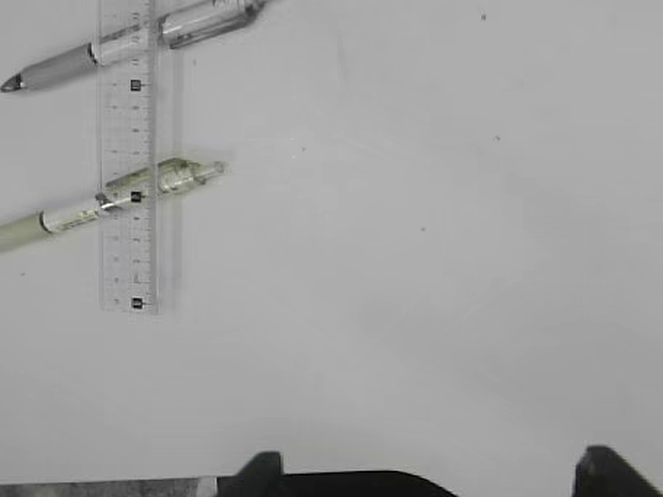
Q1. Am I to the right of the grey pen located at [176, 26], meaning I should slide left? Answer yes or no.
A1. yes

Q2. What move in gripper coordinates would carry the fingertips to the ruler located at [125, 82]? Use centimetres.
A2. left: 13.3 cm, up: 3.6 cm and forward: 24.9 cm

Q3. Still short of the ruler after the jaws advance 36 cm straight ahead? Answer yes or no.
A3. no

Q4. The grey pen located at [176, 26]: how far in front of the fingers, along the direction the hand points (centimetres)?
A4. roughly 25.4 cm

